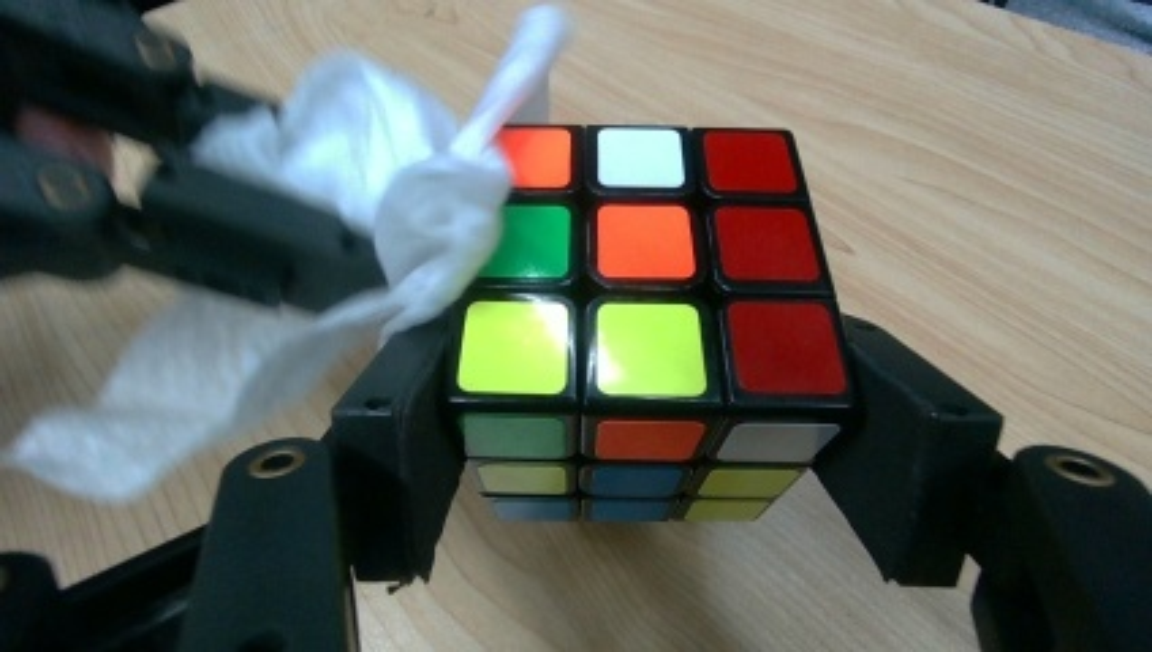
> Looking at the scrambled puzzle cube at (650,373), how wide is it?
4.8 cm
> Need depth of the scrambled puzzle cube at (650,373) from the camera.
7.0 cm
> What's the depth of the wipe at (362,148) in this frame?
9.1 cm
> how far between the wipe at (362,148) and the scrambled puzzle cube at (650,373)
5.7 cm
